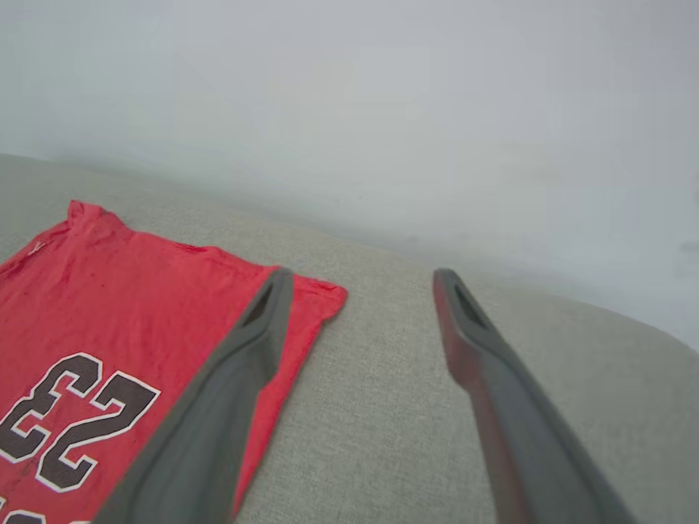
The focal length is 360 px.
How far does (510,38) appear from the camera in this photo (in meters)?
0.35

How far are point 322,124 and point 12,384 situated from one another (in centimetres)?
41.6

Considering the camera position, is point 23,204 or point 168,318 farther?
point 23,204

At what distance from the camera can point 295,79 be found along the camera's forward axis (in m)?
0.45

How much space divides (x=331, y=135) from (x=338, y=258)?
191 millimetres

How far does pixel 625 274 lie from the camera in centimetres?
47.4

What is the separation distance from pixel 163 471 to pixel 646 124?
0.48 metres

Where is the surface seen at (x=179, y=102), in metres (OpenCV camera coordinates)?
(-0.255, -0.239, 0.529)

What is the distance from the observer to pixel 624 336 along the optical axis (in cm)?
35.0

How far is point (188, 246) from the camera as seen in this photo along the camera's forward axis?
38.6 centimetres

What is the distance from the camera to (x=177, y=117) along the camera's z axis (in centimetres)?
54.8

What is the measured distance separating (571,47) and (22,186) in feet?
2.23

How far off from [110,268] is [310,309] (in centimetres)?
21.0

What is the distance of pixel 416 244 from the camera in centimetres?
56.1

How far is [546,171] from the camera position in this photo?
42.1cm

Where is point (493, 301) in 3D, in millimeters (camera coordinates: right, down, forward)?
(151, 41, 367)

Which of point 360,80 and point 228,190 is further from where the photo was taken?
point 228,190

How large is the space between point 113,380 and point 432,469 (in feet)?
0.82

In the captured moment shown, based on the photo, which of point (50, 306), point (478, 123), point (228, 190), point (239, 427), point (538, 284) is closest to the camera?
point (239, 427)

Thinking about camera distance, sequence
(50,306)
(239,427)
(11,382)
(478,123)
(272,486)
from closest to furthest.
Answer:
(239,427) → (272,486) → (11,382) → (50,306) → (478,123)

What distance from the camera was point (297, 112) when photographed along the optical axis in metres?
0.48

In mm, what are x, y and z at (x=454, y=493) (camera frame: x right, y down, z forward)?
(71, 158, 237)

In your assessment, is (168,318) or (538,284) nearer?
(168,318)
